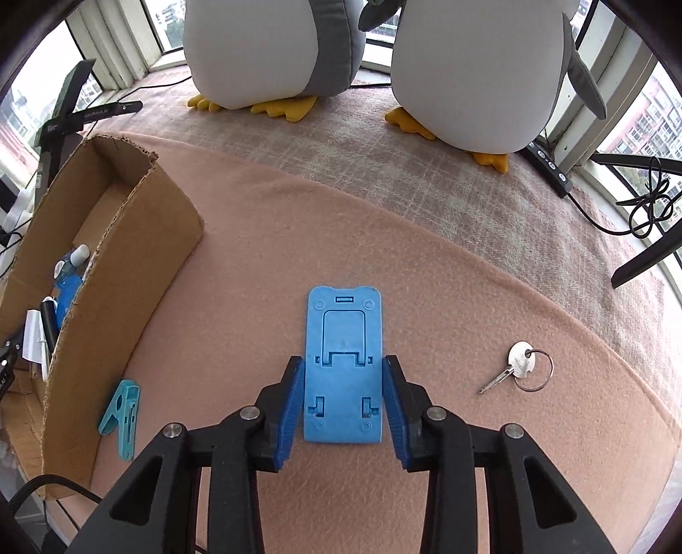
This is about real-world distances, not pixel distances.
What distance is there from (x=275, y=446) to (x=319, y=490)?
0.224ft

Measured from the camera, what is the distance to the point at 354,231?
145 mm

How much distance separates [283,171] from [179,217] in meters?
0.077

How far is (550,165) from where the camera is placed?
154 millimetres

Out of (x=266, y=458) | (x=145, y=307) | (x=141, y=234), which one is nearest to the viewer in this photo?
(x=266, y=458)

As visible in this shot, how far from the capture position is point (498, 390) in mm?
119

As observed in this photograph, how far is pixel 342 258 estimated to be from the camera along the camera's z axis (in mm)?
140

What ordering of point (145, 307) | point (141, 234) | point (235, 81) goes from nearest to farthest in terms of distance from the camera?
1. point (141, 234)
2. point (145, 307)
3. point (235, 81)

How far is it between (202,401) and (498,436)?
13.7 centimetres

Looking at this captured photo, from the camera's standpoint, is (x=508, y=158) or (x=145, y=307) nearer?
(x=145, y=307)

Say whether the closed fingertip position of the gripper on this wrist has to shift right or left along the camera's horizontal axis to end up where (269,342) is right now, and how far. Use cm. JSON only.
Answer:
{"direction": "left", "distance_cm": 3.8}

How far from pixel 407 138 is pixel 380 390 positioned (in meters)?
0.174

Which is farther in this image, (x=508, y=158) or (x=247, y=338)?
(x=508, y=158)

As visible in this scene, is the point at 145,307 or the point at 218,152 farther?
the point at 218,152

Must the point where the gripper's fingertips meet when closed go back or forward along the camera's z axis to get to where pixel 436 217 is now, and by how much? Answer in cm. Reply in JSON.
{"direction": "forward", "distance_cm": 2.1}

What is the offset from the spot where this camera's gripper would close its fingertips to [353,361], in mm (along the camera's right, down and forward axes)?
(4, -7, -9)

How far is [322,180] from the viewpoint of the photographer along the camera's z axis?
15.7 cm

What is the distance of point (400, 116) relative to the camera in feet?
0.541

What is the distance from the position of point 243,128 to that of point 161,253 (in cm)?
13.4

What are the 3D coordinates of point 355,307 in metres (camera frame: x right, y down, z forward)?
(0.006, 0.005, 0.128)

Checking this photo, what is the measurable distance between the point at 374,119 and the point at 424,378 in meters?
0.191

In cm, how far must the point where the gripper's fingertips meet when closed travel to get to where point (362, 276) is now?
4.9

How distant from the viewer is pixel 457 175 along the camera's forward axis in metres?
0.159

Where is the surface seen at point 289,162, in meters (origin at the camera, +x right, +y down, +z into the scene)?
(-0.037, -0.093, 0.162)

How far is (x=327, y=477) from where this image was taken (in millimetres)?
109

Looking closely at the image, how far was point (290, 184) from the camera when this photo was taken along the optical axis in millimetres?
155

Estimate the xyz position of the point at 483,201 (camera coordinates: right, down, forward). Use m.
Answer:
(0.095, -0.065, 0.153)
